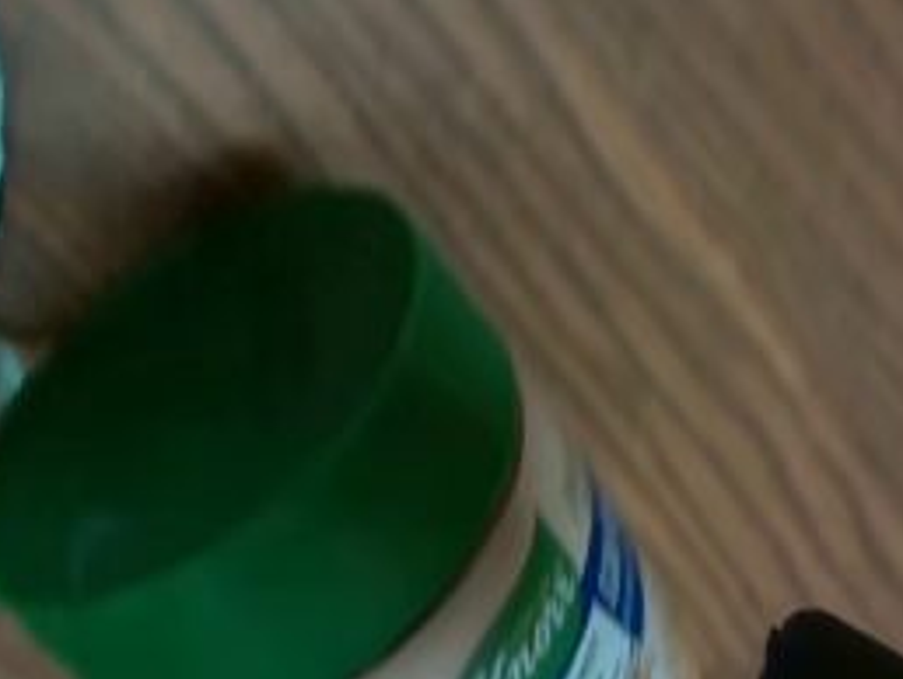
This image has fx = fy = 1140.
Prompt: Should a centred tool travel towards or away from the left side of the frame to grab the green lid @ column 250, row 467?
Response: towards

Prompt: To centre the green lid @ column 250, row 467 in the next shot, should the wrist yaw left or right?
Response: left

